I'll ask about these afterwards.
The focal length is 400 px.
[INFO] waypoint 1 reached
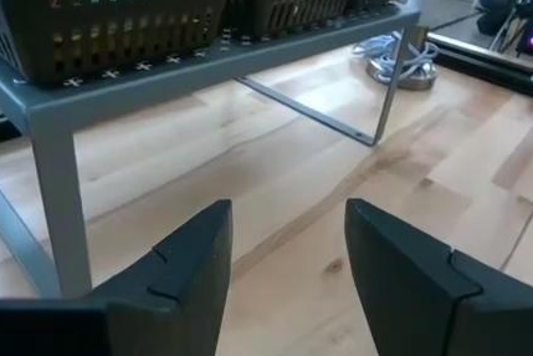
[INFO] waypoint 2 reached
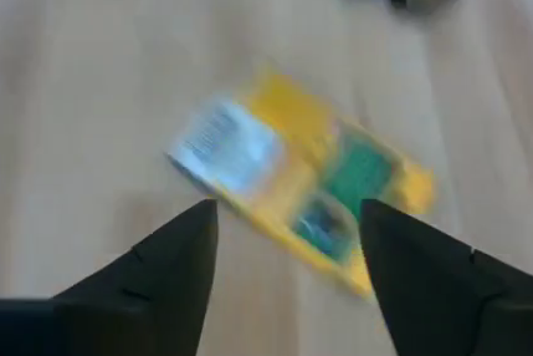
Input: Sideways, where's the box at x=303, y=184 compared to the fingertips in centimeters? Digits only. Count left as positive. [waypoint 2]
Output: -1.4
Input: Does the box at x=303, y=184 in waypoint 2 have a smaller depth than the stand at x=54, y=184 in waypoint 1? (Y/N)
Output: N
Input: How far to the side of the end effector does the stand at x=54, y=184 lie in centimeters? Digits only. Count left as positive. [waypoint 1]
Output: +8.9
